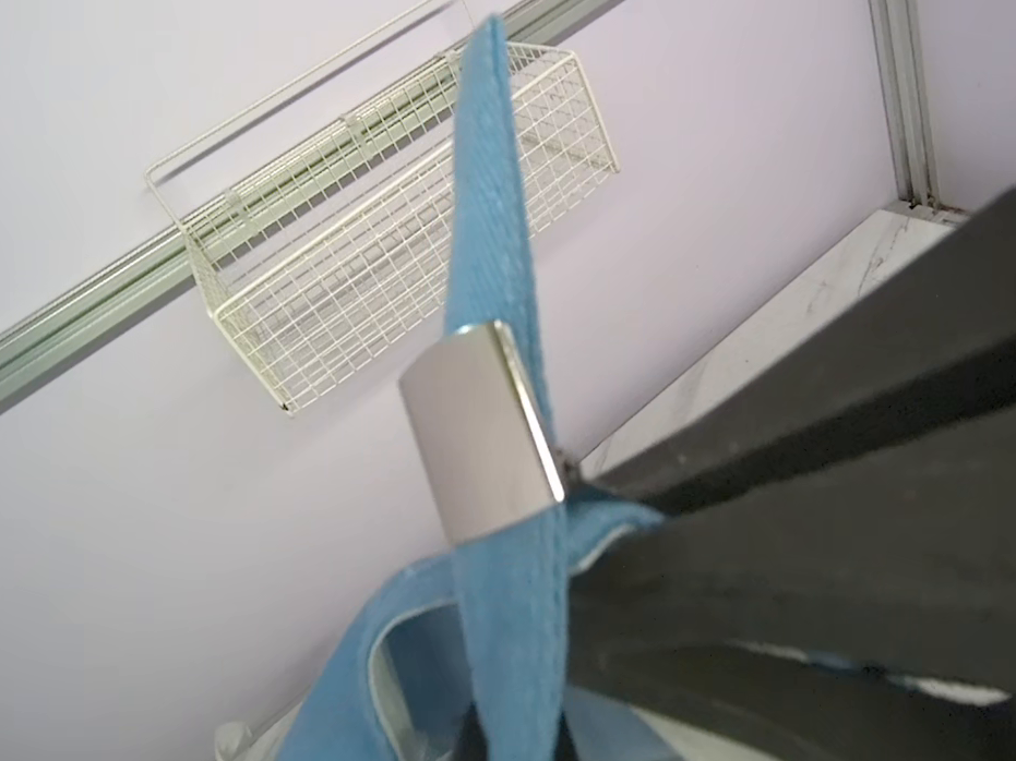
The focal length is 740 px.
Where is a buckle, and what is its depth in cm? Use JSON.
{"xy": [478, 453], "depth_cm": 8.1}
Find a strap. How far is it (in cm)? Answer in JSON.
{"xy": [488, 225], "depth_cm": 8.5}
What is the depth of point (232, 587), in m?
0.644
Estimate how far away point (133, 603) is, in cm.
60.8
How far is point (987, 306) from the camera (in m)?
0.071
